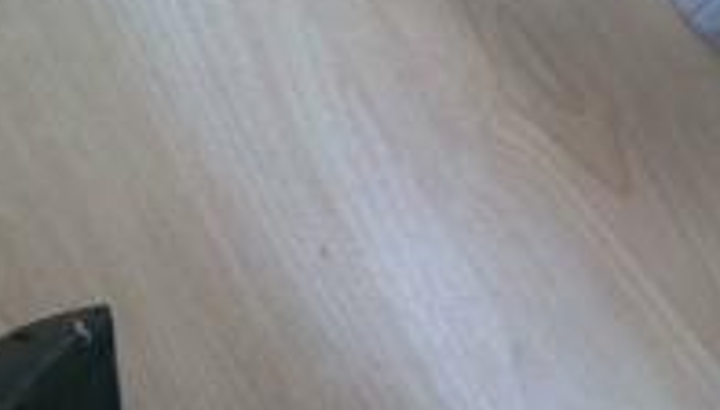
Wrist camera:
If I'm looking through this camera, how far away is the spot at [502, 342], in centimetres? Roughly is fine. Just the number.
20
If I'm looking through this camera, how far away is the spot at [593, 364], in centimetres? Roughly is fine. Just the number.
20
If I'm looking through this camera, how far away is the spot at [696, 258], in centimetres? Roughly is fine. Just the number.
21
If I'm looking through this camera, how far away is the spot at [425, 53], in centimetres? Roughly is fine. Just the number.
22
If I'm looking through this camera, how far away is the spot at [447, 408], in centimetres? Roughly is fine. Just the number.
19
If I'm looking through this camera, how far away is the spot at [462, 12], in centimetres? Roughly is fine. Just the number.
22
